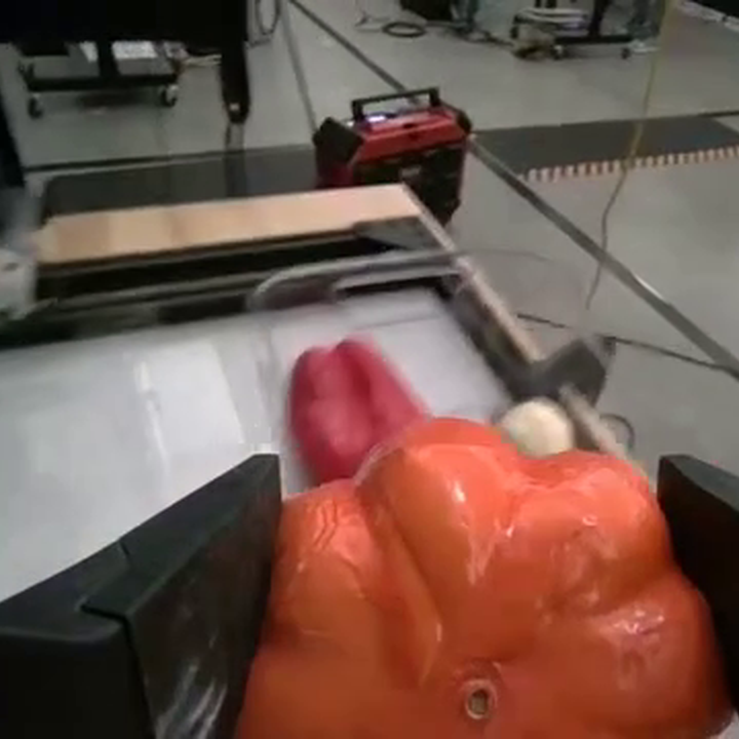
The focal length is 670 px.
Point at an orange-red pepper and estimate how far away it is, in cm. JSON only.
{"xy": [475, 555], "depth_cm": 8.7}
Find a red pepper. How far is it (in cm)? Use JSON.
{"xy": [343, 401], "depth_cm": 28.7}
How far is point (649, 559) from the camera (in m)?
0.090
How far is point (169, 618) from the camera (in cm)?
6.8
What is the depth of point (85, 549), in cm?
32.0
